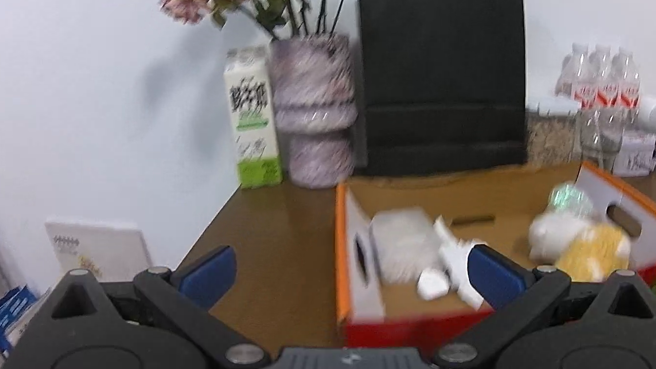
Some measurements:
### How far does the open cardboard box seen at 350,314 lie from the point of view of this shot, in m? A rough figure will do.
The open cardboard box seen at 350,314 sits about 0.22 meters away.

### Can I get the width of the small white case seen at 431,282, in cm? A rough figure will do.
That'd be about 3 centimeters.

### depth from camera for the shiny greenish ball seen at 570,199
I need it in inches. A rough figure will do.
It's roughly 14 inches from the lens.

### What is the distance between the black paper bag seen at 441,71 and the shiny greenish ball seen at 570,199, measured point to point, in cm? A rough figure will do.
About 27 centimeters, straight-line.

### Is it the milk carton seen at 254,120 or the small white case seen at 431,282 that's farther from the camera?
That would be the milk carton.

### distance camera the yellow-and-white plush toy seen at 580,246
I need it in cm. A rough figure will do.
About 27 centimeters.

